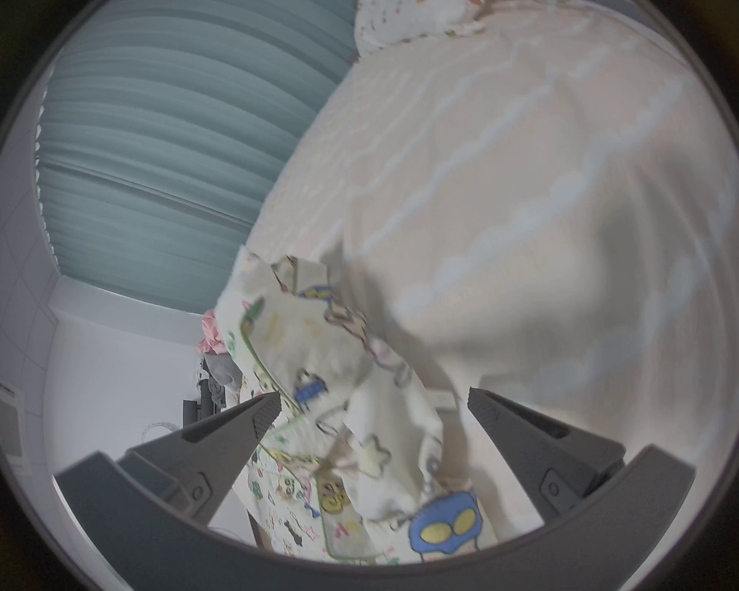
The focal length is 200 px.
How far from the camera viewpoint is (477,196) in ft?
0.37

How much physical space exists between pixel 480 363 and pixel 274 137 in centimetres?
149.7

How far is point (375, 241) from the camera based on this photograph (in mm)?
182

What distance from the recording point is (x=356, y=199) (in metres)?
0.22

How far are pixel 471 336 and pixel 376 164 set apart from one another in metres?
0.22

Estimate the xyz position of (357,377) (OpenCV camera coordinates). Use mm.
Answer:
(-8, 52, 122)

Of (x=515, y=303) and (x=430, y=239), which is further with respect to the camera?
(x=430, y=239)

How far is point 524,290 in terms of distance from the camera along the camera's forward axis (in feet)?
0.28

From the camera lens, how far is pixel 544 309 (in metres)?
0.08

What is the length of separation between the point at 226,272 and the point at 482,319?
2.30 meters

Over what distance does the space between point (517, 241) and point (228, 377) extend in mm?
664

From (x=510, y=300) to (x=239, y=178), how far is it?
162.4 centimetres

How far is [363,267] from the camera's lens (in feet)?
0.61

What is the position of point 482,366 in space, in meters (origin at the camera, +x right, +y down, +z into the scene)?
(0.060, 0.038, 0.094)

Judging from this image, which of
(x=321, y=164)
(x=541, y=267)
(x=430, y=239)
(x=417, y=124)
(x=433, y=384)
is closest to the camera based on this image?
(x=541, y=267)

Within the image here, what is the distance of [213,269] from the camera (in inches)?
66.83

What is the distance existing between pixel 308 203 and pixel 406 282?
317mm

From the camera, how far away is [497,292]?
9.5 centimetres

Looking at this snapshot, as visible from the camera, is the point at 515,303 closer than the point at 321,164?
Yes

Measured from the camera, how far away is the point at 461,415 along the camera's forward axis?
0.315 ft

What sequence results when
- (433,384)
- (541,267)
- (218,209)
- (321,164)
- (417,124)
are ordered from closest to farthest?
(541,267)
(433,384)
(417,124)
(321,164)
(218,209)

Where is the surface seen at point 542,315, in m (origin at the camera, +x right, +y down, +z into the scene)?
(0.082, 0.009, 0.076)

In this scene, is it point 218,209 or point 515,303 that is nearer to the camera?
point 515,303
